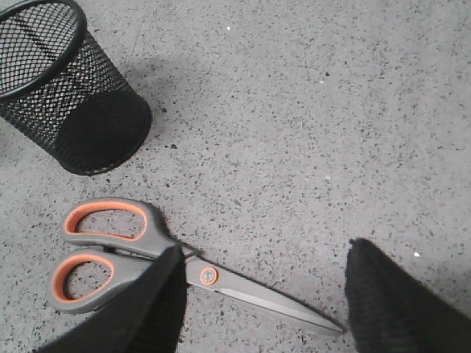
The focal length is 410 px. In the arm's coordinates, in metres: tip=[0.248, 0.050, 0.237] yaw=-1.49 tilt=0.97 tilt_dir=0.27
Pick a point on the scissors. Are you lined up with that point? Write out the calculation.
Scissors: pixel (205, 275)
Going straight down, the gripper lands at: (334, 345)
Error right in the image ≈ -0.069 m
Error up in the image ≈ 0.041 m
Image right, in the arm's axes = (cos(yaw), sin(yaw)) = (cos(-1.49), sin(-1.49)) = (0.081, -0.997)
Image up, in the arm's axes = (-sin(yaw), cos(yaw)) = (0.997, 0.081)
Move = error right * image right + error up * image up = -0.069 * (0.081, -0.997) + 0.041 * (0.997, 0.081) = (0.035, 0.072) m
Target = tip + move = (0.248, 0.050) + (0.035, 0.072) = (0.283, 0.122) m
Length of the move = sqrt(0.035^2 + 0.072^2) = 0.080 m
Lined up (within 0.02 m)? 0.080 >= 0.02, so no
